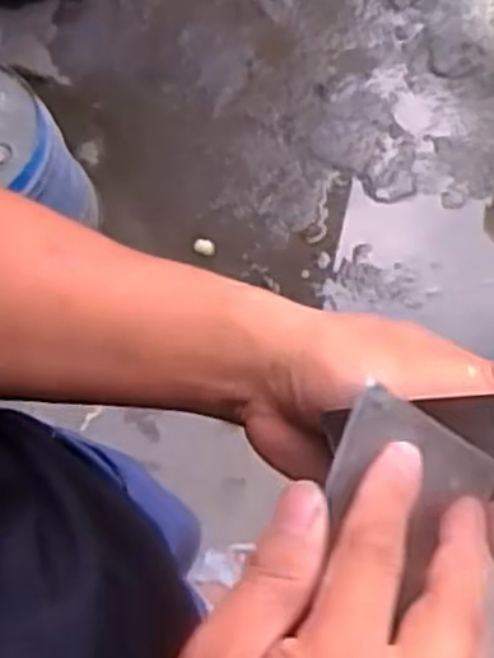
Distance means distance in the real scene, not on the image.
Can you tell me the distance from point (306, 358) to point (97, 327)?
0.096 meters

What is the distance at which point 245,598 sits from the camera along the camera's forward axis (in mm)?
289

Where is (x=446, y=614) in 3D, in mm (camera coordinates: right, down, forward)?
(62, 87, 292)

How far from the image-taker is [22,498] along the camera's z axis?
360 millimetres

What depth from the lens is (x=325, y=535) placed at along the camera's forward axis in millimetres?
296

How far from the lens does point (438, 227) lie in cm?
158.3

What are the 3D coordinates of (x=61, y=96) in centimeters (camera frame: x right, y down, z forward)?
(-37.2, -46.6, 168.7)

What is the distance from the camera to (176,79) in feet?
5.638

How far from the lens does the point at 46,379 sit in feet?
1.267

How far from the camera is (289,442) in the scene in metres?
0.358

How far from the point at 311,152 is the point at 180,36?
1.216ft

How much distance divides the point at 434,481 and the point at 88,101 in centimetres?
146.8

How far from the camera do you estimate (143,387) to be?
1.235ft

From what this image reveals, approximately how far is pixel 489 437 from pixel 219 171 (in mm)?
1320

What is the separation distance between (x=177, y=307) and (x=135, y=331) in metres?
0.020

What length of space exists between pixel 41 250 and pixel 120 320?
51 mm

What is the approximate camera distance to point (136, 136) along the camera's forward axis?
1646 millimetres

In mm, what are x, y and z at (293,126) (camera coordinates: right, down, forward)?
(91, -395, 1650)
